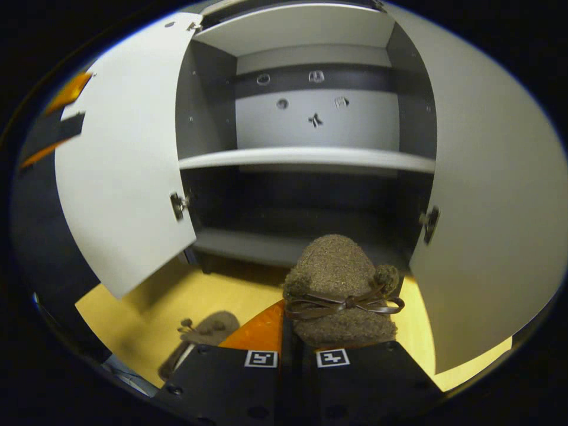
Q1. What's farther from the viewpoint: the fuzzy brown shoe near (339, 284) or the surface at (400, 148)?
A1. surface at (400, 148)

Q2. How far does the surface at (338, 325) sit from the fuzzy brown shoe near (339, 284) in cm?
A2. 3.4

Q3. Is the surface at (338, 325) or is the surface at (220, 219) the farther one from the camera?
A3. surface at (220, 219)

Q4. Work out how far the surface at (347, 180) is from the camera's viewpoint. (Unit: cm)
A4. 51.1

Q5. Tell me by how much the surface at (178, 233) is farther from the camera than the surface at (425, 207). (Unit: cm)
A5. 12.0

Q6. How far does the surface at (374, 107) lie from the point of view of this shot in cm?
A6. 39.9

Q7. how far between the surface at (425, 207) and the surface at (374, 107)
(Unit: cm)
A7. 36.1

